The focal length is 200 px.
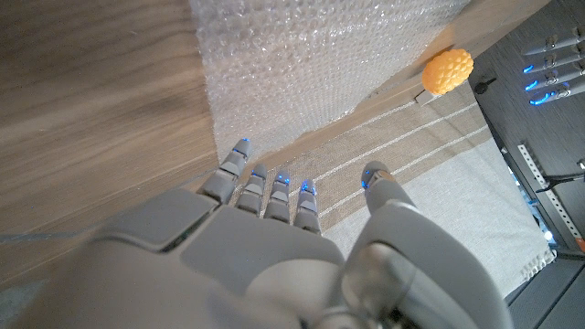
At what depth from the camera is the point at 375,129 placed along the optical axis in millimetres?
828

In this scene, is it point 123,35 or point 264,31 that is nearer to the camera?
point 123,35

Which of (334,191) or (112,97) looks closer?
(112,97)

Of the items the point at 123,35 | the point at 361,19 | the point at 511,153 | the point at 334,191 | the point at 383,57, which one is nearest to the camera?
the point at 123,35

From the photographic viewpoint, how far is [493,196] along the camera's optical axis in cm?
88.5

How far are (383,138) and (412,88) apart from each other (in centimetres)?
20.0

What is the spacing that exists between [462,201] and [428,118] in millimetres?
355

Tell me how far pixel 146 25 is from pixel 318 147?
663 millimetres

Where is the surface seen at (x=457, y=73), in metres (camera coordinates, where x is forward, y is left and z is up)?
(0.467, -0.371, 0.208)

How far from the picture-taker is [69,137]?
170 millimetres

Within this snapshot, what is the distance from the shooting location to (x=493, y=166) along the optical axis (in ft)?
3.009

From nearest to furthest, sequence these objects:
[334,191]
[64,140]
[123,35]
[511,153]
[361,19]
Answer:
[123,35] < [64,140] < [361,19] < [334,191] < [511,153]

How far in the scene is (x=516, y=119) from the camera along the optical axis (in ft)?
5.440

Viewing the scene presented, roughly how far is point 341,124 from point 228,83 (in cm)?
49.1

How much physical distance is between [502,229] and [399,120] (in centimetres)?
61.1

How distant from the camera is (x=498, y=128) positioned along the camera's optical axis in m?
1.780

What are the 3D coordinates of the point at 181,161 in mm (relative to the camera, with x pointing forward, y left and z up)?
(307, 173, 14)

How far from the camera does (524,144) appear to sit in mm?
1666

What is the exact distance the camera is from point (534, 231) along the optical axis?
0.895 metres

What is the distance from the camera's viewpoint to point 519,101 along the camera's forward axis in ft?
5.294

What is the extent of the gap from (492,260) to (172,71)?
3.880ft

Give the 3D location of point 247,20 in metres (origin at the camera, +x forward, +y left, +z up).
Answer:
(0.154, 0.037, 0.106)

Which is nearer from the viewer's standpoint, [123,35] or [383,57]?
[123,35]
